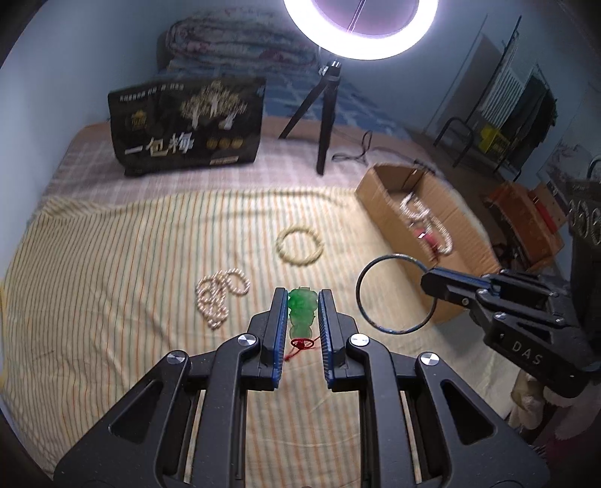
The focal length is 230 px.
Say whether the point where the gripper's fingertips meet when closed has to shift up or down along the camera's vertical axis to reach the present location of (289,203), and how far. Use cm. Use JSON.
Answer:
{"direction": "up", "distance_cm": 8.3}

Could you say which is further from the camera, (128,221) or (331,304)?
(128,221)

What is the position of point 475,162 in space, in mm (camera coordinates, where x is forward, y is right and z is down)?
(1995, 1994, -853)

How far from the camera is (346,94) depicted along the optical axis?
0.891 metres

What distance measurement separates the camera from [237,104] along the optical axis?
0.291 meters

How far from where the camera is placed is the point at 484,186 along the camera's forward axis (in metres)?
1.661

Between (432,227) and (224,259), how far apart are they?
369 millimetres

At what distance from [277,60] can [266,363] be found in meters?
1.163

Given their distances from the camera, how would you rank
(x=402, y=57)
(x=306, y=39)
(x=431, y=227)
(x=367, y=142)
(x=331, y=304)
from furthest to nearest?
(x=402, y=57) > (x=306, y=39) > (x=367, y=142) > (x=431, y=227) > (x=331, y=304)

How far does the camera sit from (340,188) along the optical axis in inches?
15.52

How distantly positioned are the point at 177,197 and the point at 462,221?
1.575ft

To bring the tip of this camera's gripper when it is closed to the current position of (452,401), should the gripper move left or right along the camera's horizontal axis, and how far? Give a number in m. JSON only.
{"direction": "right", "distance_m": 0.049}

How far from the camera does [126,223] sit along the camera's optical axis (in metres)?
0.241

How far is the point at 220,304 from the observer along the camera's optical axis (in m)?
0.223

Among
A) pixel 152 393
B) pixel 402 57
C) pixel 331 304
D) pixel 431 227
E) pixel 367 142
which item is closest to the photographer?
pixel 152 393

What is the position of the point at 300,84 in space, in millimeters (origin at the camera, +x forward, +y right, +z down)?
(808, -1, -628)

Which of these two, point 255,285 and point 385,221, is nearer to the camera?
point 255,285

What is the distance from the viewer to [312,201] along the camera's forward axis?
348 mm

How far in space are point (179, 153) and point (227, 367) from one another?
335mm

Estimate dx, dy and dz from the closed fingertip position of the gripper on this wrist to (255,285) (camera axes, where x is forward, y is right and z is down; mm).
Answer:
(118, -50, 18)

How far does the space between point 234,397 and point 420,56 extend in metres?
2.169

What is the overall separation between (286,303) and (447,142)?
269.7 cm

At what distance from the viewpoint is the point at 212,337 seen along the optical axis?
20.2cm

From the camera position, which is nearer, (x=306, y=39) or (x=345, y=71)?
(x=306, y=39)

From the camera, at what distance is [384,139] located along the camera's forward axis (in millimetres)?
604

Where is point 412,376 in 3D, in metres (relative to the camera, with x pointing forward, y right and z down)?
(0.062, 0.038, 0.048)

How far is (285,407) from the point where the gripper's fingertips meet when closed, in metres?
0.138
